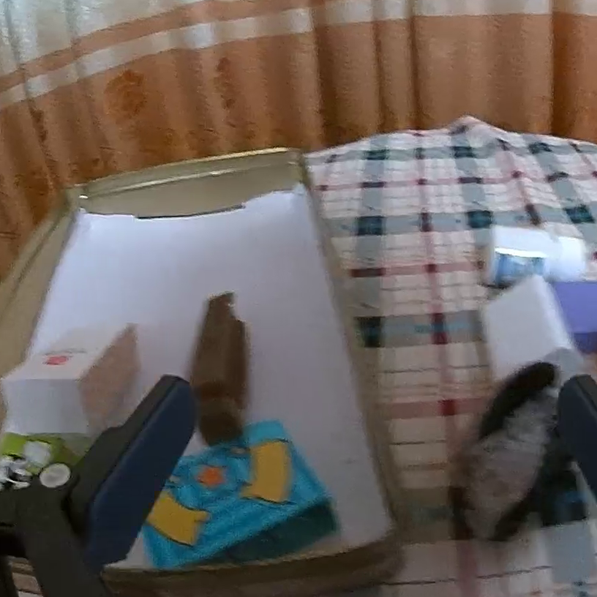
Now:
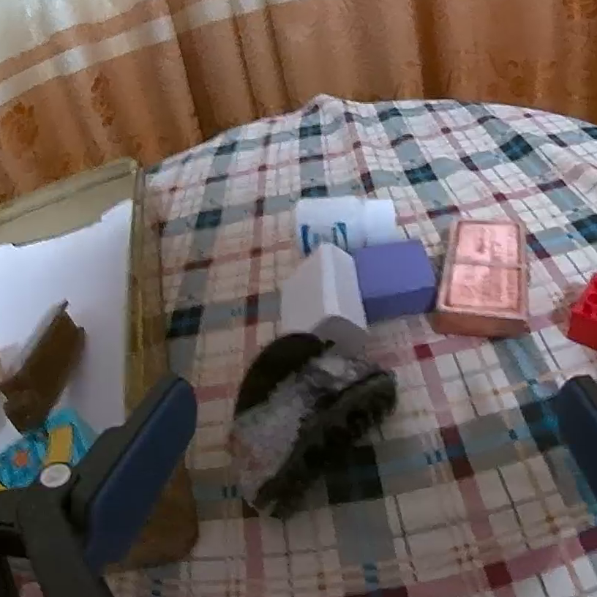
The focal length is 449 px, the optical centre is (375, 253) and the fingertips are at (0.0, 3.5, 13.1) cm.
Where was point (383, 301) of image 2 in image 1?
[583, 337]
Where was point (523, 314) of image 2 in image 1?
out of view
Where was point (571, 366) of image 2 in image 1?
out of view
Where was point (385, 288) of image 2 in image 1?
[585, 325]
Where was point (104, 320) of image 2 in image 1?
[279, 319]
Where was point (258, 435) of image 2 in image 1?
[505, 460]
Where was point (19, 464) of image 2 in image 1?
[208, 482]
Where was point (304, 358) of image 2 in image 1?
[540, 387]
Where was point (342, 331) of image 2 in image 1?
[565, 363]
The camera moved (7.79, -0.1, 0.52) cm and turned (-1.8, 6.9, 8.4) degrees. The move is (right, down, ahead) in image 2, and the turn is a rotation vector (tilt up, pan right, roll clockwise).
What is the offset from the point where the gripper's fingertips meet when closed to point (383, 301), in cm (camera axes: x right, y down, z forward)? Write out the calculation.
Same point in image 1: (583, 337)
Lens distortion: too large to triangulate
Depth by eye ≈ 21.1 cm
Right of the camera = (x - centre x) × depth / focal length = (383 - 375) × 21.1 / 449 = 0.4 cm
Down from the camera = (y - centre y) × depth / focal length = (301 - 253) × 21.1 / 449 = 2.3 cm
From the fingertips = (right, down, depth) - fingertips = (0.4, 2.3, 21.1) - (0.0, 3.5, 13.1) = (0.4, -1.2, 8.0) cm
Between the fingers? no
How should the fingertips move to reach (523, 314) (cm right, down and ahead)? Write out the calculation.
Same point in image 1: out of view, so can't triangulate
Depth by eye ≈ 19.0 cm
Right of the camera ≈ 6.6 cm
Down from the camera ≈ 2.7 cm
From the fingertips = (right, down, depth) - fingertips = (6.6, 2.7, 19.0) - (0.0, 3.5, 13.1) = (6.6, -0.8, 5.9) cm
Between the fingers? no
